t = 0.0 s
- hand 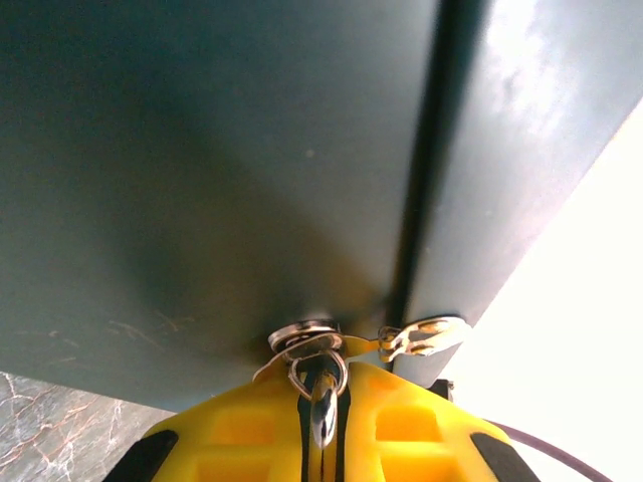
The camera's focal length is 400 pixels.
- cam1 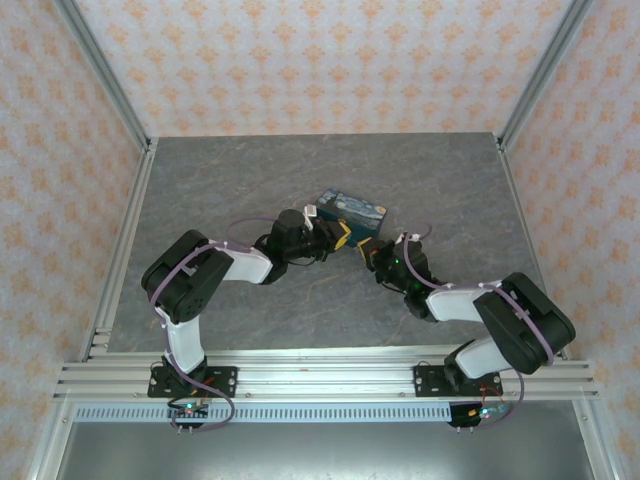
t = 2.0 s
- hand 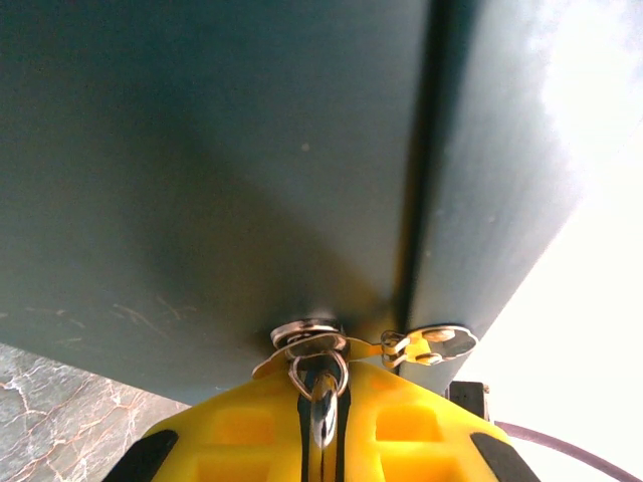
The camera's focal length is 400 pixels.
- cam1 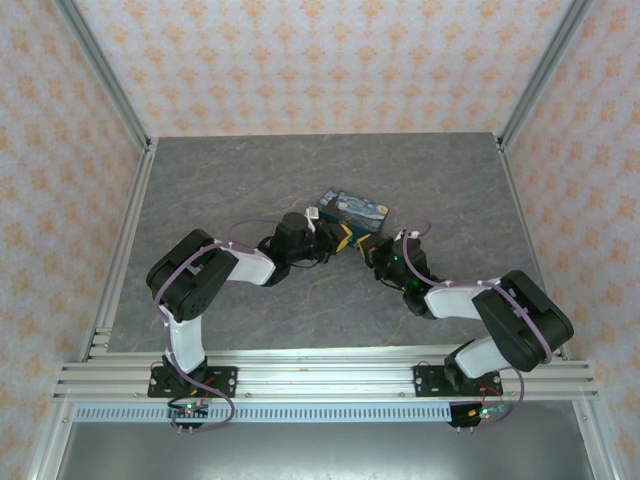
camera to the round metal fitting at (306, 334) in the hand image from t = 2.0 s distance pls About 0.074 m
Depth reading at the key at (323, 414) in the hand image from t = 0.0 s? About 0.064 m
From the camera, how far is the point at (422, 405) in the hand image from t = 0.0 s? About 0.071 m
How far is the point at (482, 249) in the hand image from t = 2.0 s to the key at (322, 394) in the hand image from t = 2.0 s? About 0.036 m
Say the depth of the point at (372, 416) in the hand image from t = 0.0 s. About 0.069 m
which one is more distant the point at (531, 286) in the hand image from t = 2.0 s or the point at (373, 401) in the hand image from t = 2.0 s The point at (531, 286) in the hand image from t = 2.0 s
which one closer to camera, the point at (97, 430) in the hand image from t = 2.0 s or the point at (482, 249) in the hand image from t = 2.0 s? The point at (482, 249) in the hand image from t = 2.0 s
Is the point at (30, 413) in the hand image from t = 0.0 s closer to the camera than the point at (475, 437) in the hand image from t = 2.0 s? No
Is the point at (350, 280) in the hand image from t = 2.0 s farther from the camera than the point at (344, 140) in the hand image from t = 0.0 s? Yes
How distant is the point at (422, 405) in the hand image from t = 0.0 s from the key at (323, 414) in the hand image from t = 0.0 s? About 0.019 m
